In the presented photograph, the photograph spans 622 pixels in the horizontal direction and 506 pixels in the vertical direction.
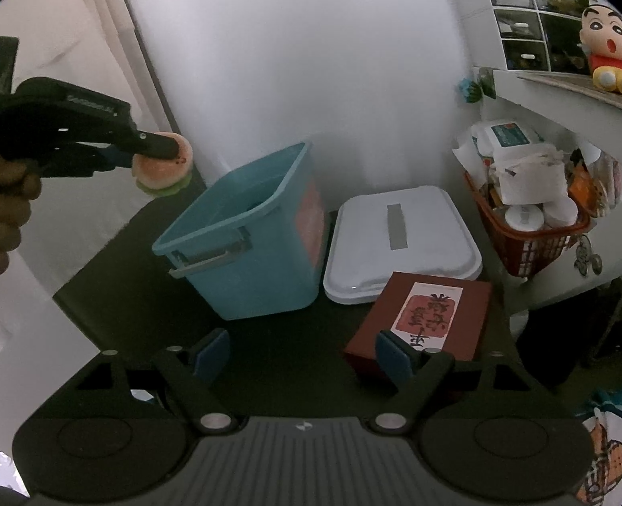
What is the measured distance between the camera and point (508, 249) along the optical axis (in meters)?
0.30

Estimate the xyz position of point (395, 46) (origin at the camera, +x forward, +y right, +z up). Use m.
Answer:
(0.409, 0.148, 0.360)

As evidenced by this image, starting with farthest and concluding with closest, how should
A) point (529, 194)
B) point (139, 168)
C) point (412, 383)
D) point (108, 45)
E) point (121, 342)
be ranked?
1. point (108, 45)
2. point (121, 342)
3. point (529, 194)
4. point (139, 168)
5. point (412, 383)

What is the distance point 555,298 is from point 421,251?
179 millimetres

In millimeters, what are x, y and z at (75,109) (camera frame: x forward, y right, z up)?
(109, -127, 80)

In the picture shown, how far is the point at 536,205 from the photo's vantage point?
10.82 inches

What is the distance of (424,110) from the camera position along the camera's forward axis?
46.7cm

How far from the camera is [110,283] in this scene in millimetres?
326

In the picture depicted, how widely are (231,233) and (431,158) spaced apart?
1.361 ft

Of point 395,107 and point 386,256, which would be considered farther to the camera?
point 395,107

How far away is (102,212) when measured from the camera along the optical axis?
0.35m

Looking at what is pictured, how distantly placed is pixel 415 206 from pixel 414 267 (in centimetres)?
15.8

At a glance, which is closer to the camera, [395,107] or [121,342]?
[121,342]

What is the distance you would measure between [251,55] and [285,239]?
402 mm

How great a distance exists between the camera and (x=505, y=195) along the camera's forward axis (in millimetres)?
275

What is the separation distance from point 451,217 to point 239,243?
0.29m

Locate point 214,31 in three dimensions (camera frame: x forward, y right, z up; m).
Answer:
(0.441, -0.186, 0.440)

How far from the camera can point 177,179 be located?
208 mm

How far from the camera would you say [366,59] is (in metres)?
0.44

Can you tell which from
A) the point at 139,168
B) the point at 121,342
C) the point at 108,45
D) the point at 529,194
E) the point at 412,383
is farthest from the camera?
the point at 108,45

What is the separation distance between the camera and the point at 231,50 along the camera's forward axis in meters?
0.46

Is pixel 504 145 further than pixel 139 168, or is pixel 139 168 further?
pixel 504 145

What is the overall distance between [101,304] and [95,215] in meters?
0.13
